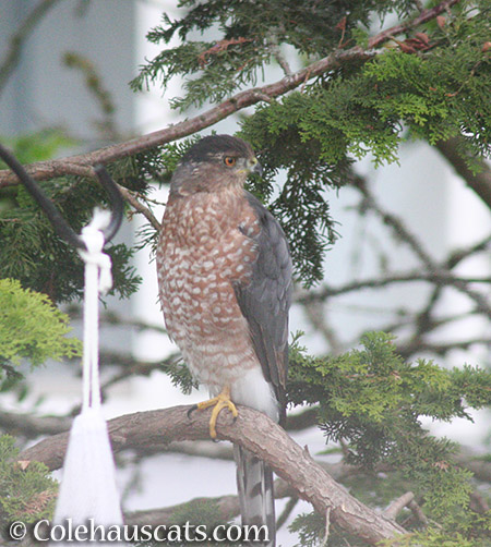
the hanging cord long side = 0.16 metres
